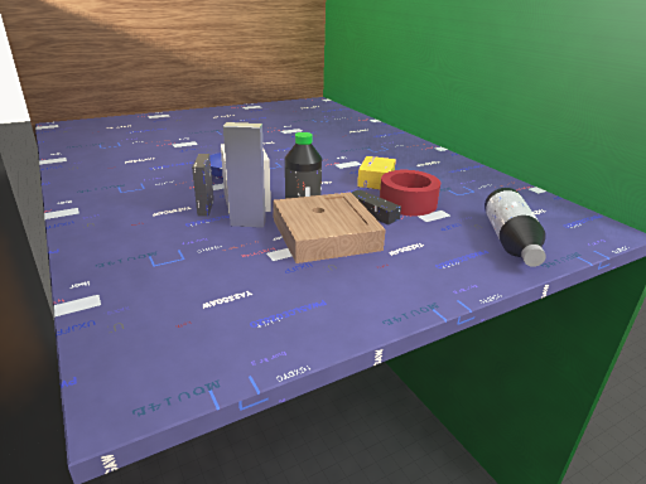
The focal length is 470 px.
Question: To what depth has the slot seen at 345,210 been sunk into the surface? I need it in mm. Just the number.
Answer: 4

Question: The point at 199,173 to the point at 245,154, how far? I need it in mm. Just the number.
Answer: 103

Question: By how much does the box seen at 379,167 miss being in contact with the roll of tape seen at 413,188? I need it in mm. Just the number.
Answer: 11

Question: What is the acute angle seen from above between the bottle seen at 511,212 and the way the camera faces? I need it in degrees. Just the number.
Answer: 4

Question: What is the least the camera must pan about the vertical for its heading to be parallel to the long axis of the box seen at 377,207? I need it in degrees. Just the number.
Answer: 45

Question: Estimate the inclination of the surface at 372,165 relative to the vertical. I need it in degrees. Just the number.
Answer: 88

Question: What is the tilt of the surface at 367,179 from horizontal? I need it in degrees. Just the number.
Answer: 90

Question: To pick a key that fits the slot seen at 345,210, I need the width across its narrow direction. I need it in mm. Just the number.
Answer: 36

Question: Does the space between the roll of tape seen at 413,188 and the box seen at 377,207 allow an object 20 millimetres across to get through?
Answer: no

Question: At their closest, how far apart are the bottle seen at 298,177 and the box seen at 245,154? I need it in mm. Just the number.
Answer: 58

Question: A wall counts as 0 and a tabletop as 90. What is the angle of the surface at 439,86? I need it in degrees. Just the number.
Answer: 0

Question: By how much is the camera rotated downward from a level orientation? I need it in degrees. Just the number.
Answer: 29

